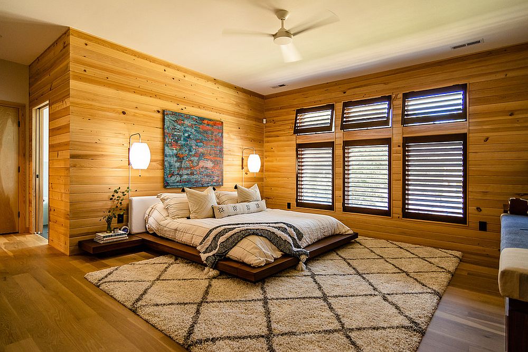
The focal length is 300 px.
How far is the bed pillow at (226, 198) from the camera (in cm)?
487.9
